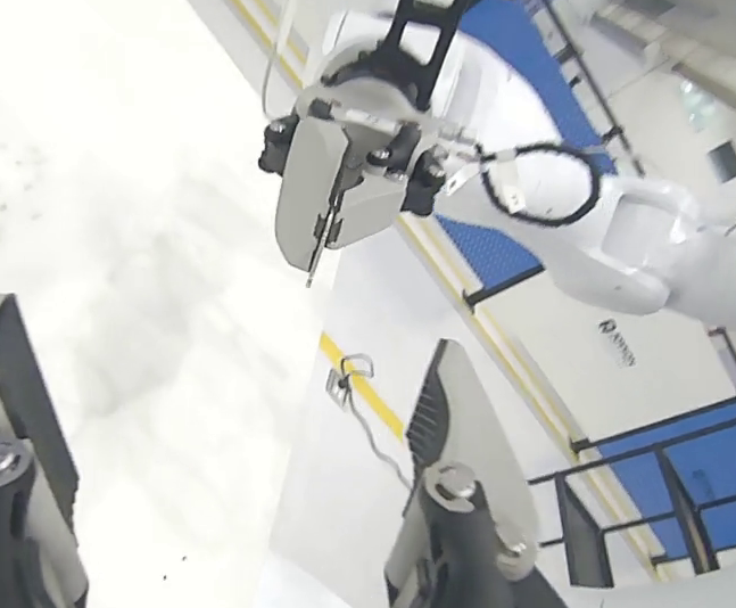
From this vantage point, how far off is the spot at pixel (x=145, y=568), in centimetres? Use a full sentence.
Seen from the camera, the spot at pixel (x=145, y=568) lies at a depth of 29.5 cm.
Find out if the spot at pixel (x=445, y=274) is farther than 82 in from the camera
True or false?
true
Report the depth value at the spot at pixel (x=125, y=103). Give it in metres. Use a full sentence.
The range from the camera to the spot at pixel (x=125, y=103) is 0.473 m.
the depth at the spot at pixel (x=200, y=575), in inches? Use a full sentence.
The camera sees the spot at pixel (x=200, y=575) at a depth of 13.1 in.
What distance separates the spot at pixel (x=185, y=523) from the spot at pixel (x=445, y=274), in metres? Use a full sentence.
The real-world distance between the spot at pixel (x=185, y=523) and the spot at pixel (x=445, y=274) is approximately 3.555 m.
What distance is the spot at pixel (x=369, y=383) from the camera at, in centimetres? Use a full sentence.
In this image, the depth of the spot at pixel (x=369, y=383) is roughly 240.0 cm.
